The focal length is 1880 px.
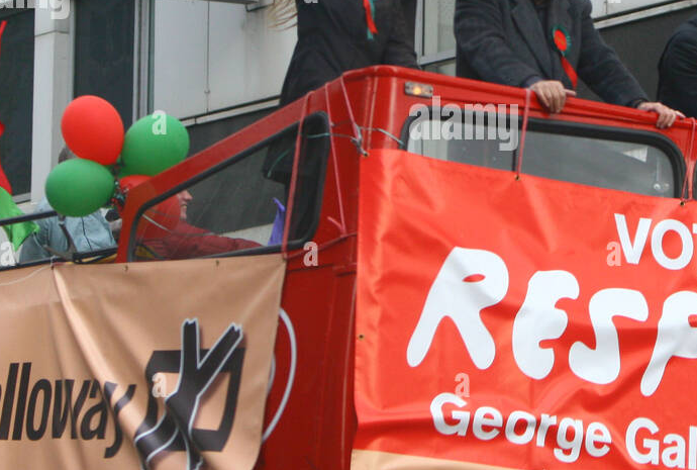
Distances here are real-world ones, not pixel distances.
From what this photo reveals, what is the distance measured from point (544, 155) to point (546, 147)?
1.3 inches

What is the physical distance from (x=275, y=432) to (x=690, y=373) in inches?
63.6

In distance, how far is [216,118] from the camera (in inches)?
631

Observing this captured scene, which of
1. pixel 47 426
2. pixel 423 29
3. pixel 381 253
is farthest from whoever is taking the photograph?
pixel 423 29

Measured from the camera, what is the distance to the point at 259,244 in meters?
7.34

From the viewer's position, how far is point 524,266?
6.93 meters

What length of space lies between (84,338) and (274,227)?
116 centimetres

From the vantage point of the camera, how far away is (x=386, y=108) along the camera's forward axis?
22.2 feet

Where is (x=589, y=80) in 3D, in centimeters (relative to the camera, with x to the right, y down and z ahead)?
(113, -73, 879)

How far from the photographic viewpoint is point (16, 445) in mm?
8184

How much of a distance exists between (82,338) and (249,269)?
1.09 metres

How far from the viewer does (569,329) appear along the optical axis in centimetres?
699

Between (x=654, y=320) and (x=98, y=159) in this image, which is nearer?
(x=654, y=320)

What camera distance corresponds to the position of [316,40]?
28.2 feet

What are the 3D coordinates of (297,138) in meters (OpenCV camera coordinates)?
(-0.19, -0.36, 7.13)

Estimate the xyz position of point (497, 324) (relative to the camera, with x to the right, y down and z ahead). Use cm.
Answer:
(54, 33, 685)

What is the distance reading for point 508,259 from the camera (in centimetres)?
692

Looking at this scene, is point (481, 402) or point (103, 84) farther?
point (103, 84)

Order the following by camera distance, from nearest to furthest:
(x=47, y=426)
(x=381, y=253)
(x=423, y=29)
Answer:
(x=381, y=253) → (x=47, y=426) → (x=423, y=29)

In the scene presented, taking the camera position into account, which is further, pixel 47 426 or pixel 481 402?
pixel 47 426

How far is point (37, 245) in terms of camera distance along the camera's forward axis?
33.9ft

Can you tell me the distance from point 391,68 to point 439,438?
1.33 m

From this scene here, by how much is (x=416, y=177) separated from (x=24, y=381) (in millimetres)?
2355
